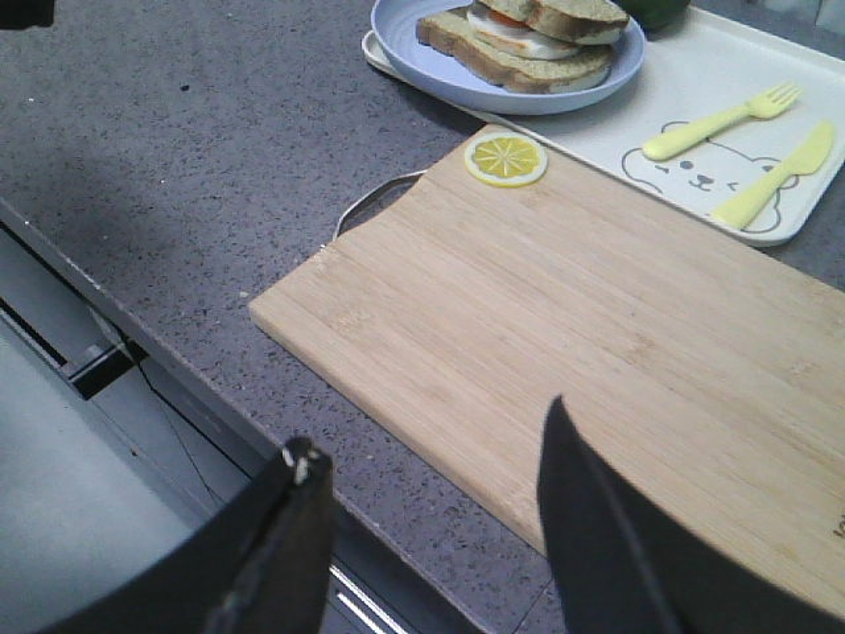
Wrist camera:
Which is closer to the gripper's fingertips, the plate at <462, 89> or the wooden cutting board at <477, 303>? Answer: wooden cutting board
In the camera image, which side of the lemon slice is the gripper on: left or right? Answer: left
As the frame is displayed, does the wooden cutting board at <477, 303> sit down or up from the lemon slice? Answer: down
